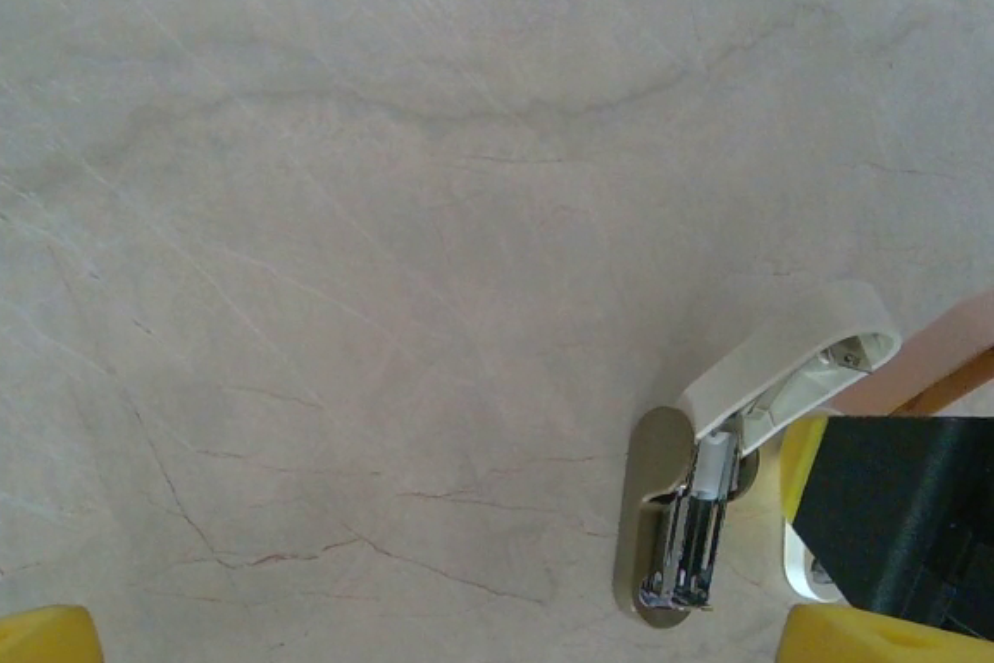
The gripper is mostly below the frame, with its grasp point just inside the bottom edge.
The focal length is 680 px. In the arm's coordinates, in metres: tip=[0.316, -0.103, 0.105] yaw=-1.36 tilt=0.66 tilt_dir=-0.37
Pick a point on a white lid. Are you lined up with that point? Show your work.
White lid: pixel (834, 336)
Spot straight below the gripper: (302, 552)
Gap right in the picture ≈ 0.108 m
Gap up in the picture ≈ 0.051 m
Picture right, in the arm's axes = (cos(yaw), sin(yaw)) = (cos(-1.36), sin(-1.36)) = (0.209, -0.978)
Picture up, in the arm's axes = (-sin(yaw), cos(yaw)) = (0.978, 0.209)
Move = gap right * picture right + gap up * picture up = 0.108 * (0.209, -0.978) + 0.051 * (0.978, 0.209) = (0.072, -0.095) m
Goal = tip + move = (0.316, -0.103) + (0.072, -0.095) = (0.388, -0.198) m
Length of the move = sqrt(0.072^2 + (-0.095)^2) = 0.119 m
Lined up (within 0.02 m)? 0.119 >= 0.02, so no
